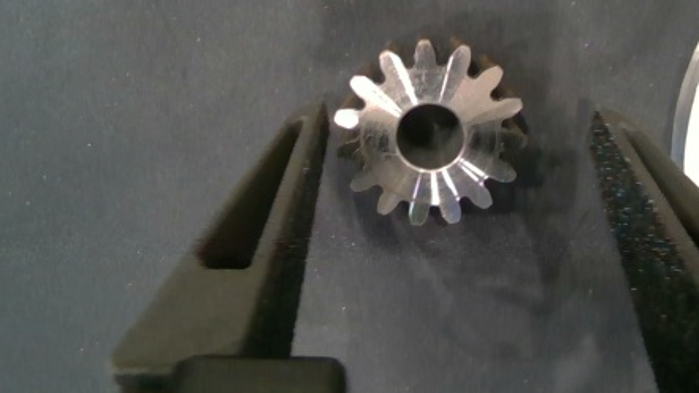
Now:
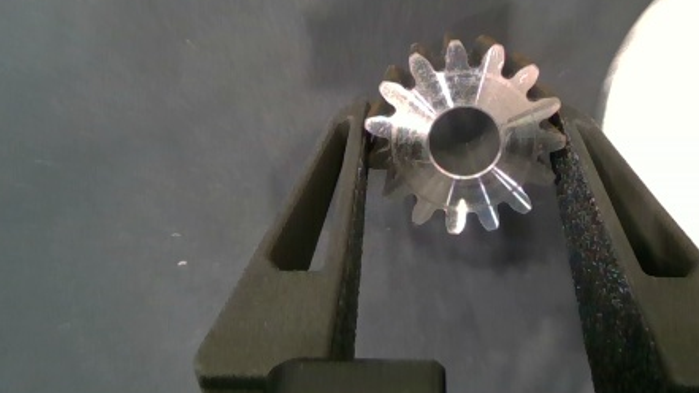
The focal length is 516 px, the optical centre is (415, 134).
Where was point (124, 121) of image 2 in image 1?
[130, 128]
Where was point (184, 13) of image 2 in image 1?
[190, 4]
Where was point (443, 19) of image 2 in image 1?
[488, 1]
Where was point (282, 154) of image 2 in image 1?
hidden
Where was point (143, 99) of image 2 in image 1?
[149, 103]
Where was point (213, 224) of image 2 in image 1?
hidden
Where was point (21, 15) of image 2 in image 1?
[10, 12]
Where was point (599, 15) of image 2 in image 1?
out of view
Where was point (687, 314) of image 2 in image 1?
on the gripper
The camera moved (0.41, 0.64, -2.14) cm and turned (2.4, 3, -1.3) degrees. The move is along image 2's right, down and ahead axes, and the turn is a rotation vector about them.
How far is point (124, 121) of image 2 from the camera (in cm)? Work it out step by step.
Same point in image 1: (130, 128)
Lens distortion: small
With the camera's turn undone = (130, 128) rotated by (-2.4, -3, 1.3) degrees = (94, 143)
Disparity in x = 94 - 124 = -30 px
Pixels from centre = 94 - 415 = -321 px
Depth = (focal length * move right - pixels from centre * move ahead) / disparity = (516 * 0.41 - (-321) * (-2.14)) / (-30) = (211.56 - 686.94) / (-30) = -475.38 / (-30) = 15.8 cm
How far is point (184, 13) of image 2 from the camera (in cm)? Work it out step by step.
Same point in image 1: (190, 4)
Lens distortion: small
With the camera's turn undone = (190, 4) rotated by (-2.4, -3, 1.3) degrees = (162, 18)
Disparity in x = 162 - 184 = -22 px
Pixels from centre = 162 - 415 = -253 px
Depth = (focal length * move right - pixels from centre * move ahead) / disparity = (516 * 0.41 - (-253) * (-2.14)) / (-22) = (211.56 - 541.42) / (-22) = -329.86 / (-22) = 15.0 cm
